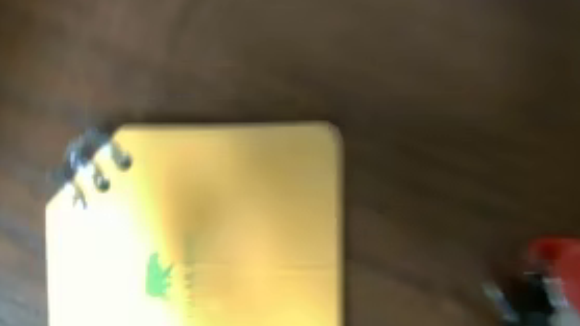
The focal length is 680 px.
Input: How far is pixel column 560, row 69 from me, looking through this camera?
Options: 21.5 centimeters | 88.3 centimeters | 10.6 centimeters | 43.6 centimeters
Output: 21.5 centimeters
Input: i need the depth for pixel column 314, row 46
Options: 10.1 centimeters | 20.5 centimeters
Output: 20.5 centimeters
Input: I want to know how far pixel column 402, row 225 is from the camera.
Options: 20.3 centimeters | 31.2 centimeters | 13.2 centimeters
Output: 20.3 centimeters
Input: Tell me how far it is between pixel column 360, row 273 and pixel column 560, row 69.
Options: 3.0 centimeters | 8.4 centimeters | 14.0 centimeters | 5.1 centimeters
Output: 8.4 centimeters
